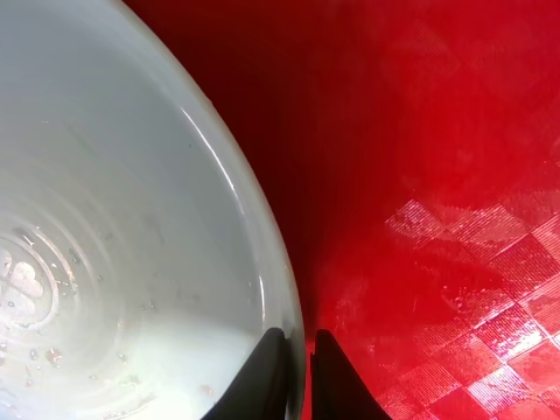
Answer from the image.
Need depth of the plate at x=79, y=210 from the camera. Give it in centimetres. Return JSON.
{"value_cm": 10.4}
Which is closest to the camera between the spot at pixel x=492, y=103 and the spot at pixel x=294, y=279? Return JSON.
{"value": "spot at pixel x=492, y=103"}
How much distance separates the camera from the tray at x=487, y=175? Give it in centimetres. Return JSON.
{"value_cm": 8.0}
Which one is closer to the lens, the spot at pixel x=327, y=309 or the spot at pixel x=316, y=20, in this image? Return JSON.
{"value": "spot at pixel x=316, y=20"}
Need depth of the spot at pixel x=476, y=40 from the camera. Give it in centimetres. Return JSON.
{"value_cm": 7.3}
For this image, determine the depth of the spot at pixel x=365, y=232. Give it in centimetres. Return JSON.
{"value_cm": 9.1}
